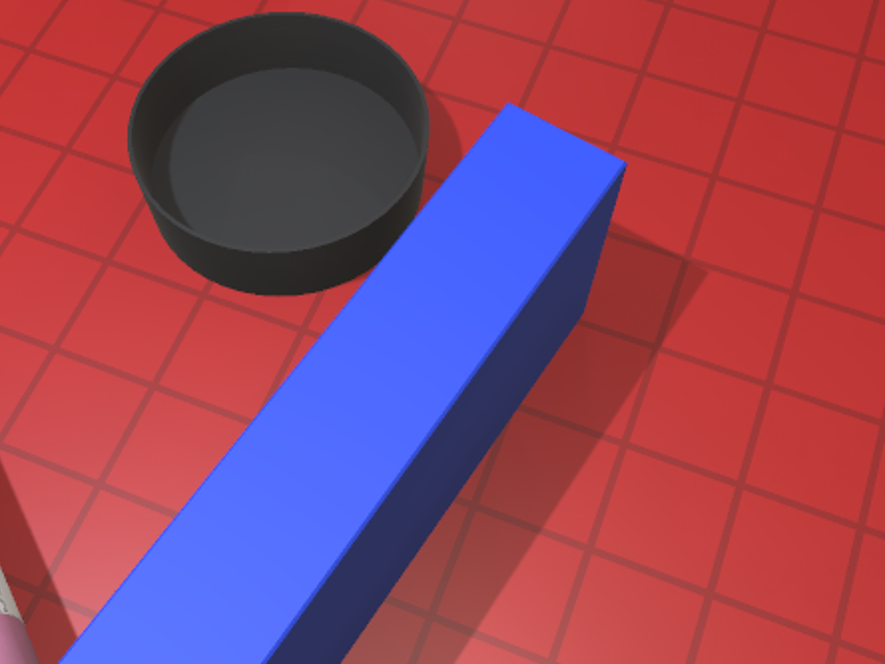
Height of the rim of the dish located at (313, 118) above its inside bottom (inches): 1.1
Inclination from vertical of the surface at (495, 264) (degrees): 90
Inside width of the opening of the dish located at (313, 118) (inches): 4.0
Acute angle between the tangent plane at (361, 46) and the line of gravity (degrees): 4
